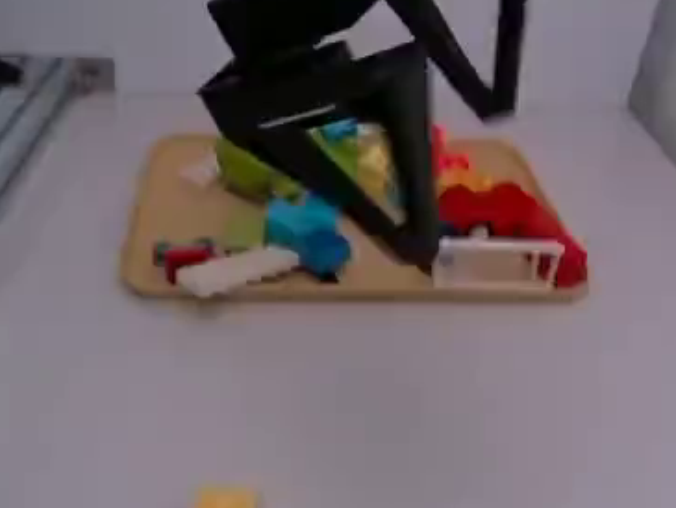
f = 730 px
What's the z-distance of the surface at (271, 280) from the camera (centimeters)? 56.9 cm
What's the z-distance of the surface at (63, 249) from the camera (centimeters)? 59.6 cm
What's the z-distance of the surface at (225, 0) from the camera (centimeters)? 22.4 cm
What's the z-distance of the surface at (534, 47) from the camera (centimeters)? 87.5 cm
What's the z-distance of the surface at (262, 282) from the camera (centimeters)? 56.5 cm
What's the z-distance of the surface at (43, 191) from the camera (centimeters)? 67.0 cm
